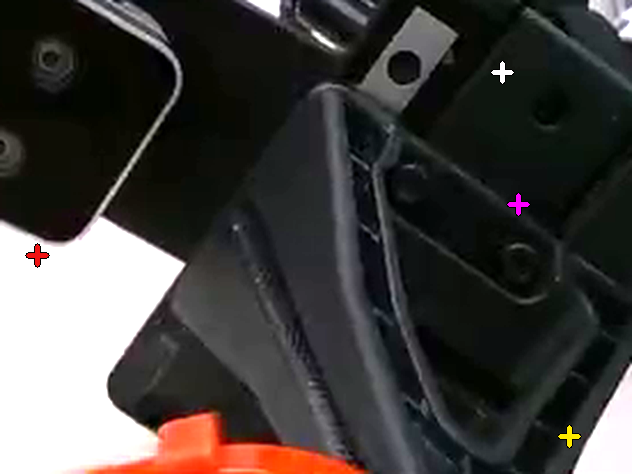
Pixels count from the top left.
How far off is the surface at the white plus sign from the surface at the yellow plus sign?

7.1 cm

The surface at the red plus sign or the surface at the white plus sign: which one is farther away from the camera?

The surface at the red plus sign

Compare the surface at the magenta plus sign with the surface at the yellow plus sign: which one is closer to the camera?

The surface at the yellow plus sign

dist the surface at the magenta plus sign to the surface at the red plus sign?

79.3 cm

